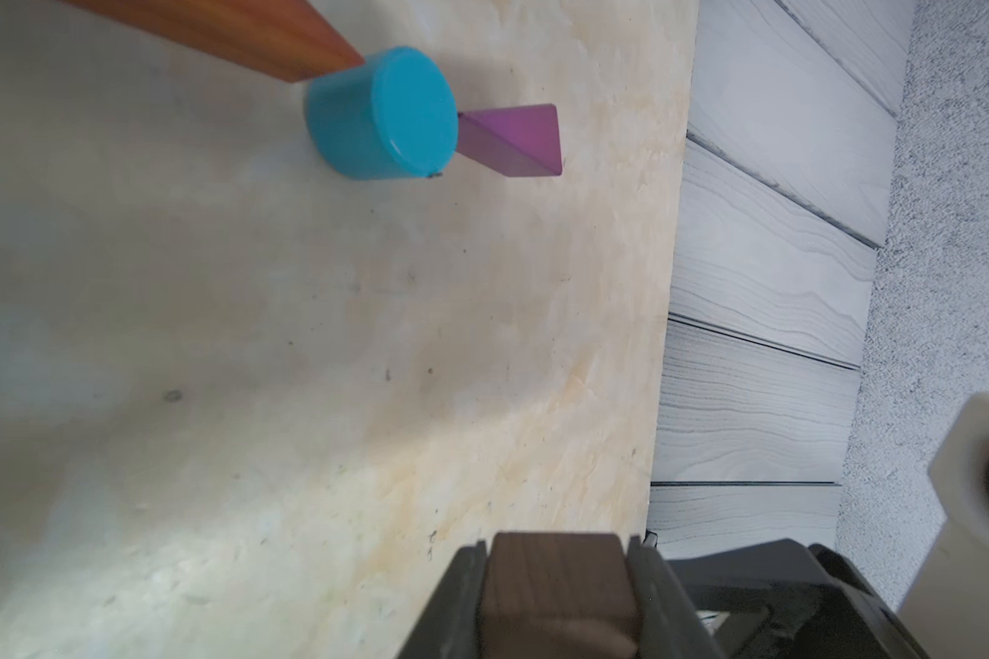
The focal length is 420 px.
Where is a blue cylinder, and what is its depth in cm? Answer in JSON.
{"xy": [381, 116], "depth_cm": 9.4}
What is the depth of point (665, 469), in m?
0.551
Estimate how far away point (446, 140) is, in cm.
11.0
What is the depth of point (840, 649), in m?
0.113
